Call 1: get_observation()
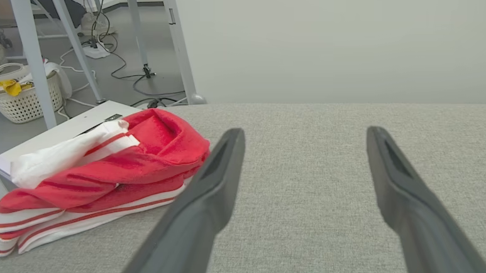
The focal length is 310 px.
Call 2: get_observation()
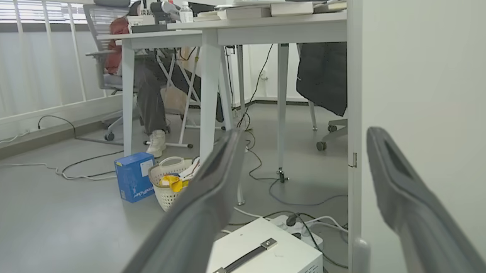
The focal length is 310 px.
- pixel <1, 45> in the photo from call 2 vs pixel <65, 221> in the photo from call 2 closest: Pixel <65, 221> in the photo from call 2
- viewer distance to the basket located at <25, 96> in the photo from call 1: 1136 mm
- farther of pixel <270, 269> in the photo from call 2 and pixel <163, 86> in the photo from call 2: Pixel <163, 86> in the photo from call 2
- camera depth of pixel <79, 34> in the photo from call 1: 1986 mm
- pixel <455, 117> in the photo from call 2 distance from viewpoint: 463 mm
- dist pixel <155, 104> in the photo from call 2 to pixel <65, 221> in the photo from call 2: 841 mm
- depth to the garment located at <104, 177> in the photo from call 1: 257 mm
